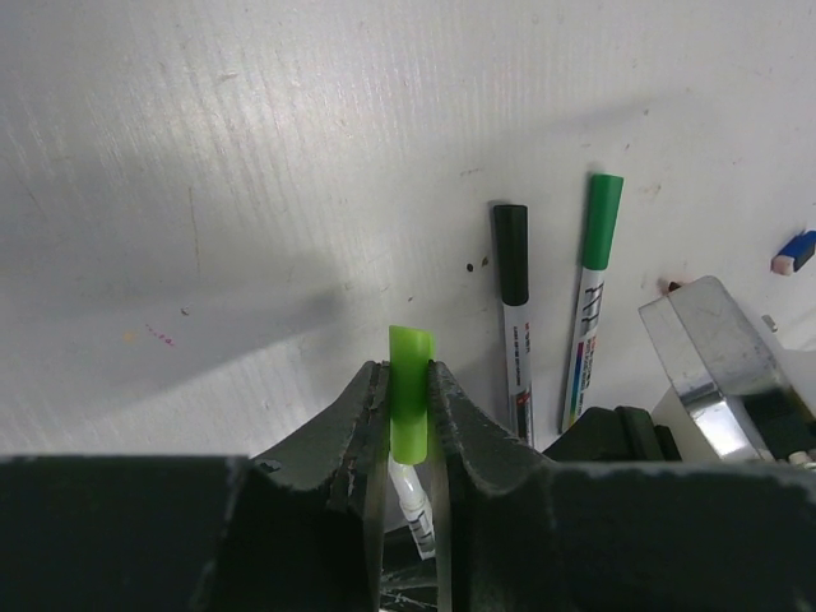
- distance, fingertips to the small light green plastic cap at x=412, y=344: 1.5 cm
